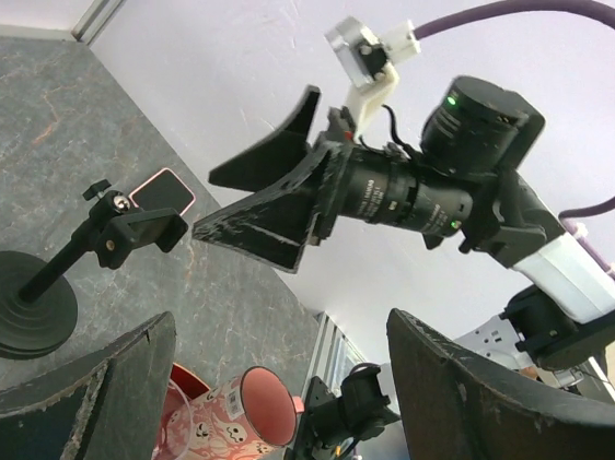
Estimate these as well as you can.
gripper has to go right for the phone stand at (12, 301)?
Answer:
No.
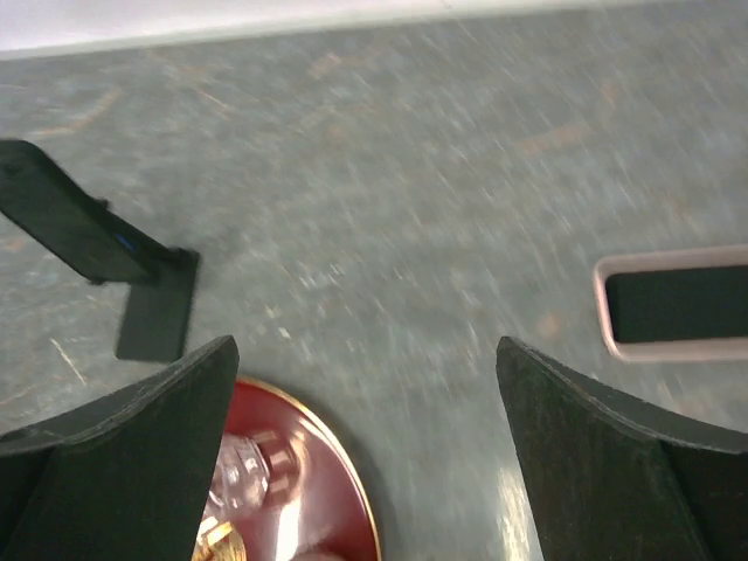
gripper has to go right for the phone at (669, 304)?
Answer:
Yes.
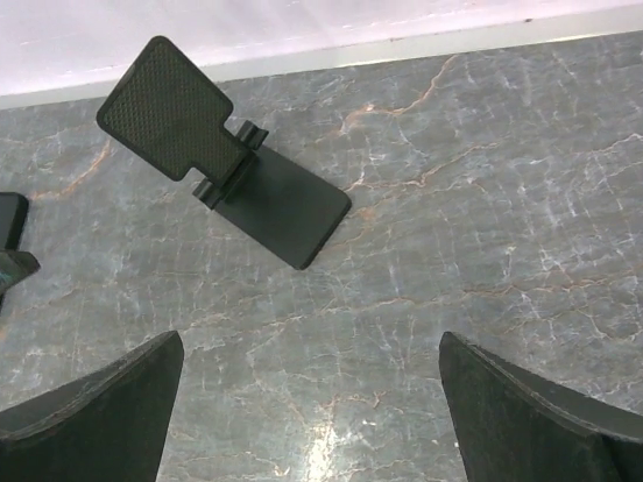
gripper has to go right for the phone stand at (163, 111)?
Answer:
No.
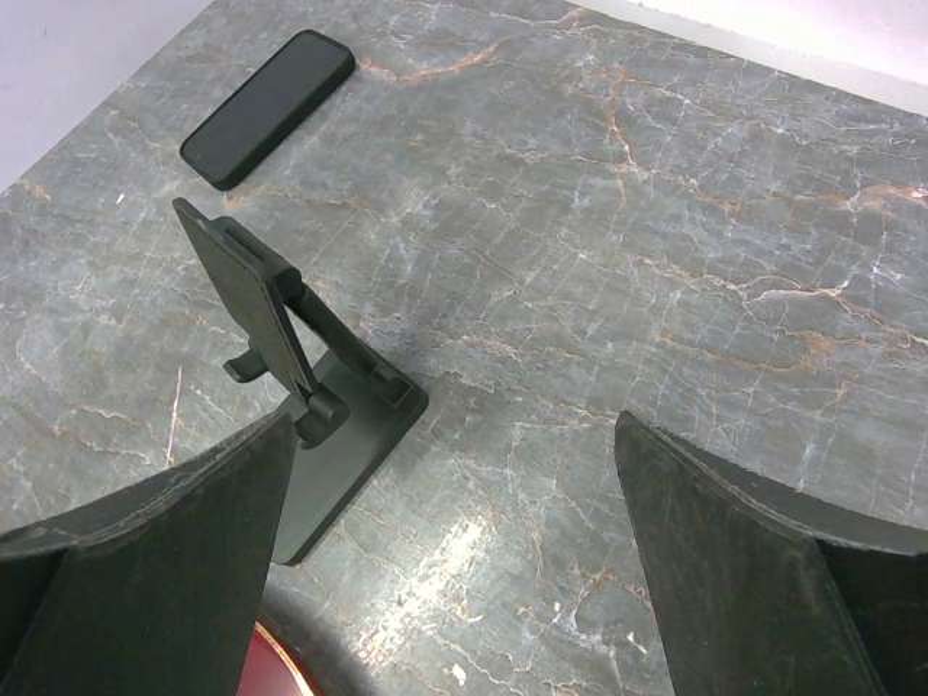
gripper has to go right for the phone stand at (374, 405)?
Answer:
No.
